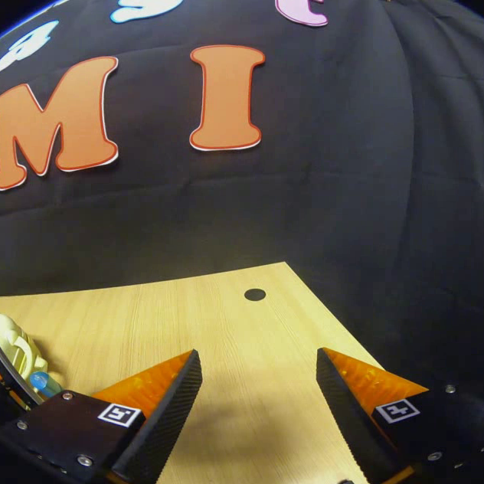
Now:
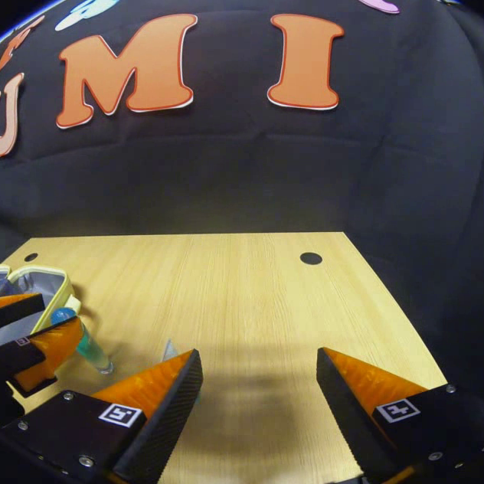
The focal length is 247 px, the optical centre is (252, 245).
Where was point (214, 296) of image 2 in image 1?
[169, 344]
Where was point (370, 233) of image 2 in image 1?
[309, 261]
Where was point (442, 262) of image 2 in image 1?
[387, 273]
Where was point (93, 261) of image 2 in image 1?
[53, 318]
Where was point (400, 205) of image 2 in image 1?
[335, 227]
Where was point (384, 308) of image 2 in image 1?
[331, 332]
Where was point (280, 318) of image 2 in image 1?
[232, 357]
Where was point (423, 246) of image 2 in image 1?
[365, 261]
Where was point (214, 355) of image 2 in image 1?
hidden
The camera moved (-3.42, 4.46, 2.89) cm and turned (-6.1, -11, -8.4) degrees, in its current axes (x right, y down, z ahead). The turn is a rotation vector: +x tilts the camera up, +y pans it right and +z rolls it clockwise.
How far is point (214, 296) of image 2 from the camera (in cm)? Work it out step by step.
In image 1: (169, 344)
Lens distortion: too large to triangulate
Depth by eye ≈ 46.2 cm
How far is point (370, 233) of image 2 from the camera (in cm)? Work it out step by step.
In image 1: (309, 261)
Lens distortion: too large to triangulate
Depth by eye ≈ 69.4 cm
